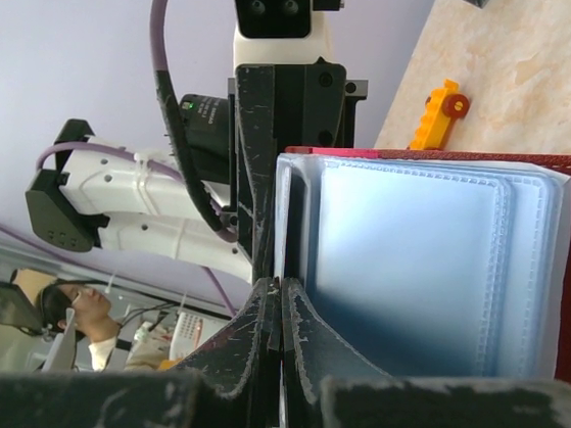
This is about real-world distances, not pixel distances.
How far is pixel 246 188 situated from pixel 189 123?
0.329 ft

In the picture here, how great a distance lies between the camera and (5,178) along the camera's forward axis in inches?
30.49

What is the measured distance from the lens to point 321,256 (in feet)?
0.443

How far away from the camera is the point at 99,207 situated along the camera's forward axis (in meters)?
0.428

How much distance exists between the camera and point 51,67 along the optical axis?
727mm

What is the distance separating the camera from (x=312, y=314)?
4.15 inches

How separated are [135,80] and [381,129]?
43.5 centimetres

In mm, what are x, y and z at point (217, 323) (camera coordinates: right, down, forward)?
(-139, 222, 894)

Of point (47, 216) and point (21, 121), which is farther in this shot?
point (21, 121)

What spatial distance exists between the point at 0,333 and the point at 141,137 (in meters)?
4.135

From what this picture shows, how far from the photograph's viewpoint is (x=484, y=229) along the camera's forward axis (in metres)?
0.096

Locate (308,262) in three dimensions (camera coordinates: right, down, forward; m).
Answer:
(0.007, 0.015, 0.139)

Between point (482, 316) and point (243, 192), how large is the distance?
17.9 cm

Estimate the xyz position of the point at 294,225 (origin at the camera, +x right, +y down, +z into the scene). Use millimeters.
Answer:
(3, 4, 146)

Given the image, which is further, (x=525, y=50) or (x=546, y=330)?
(x=525, y=50)

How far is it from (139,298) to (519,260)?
834 mm

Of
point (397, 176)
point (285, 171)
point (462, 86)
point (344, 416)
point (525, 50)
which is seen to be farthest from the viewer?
point (462, 86)

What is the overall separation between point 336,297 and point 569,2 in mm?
408

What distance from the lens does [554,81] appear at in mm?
375

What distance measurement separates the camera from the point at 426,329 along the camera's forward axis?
10.8cm

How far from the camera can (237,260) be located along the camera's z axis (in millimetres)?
491

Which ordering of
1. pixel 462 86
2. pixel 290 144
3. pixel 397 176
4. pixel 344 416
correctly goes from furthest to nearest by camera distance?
pixel 462 86 > pixel 290 144 > pixel 397 176 > pixel 344 416

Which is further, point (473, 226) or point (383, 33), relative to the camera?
point (383, 33)
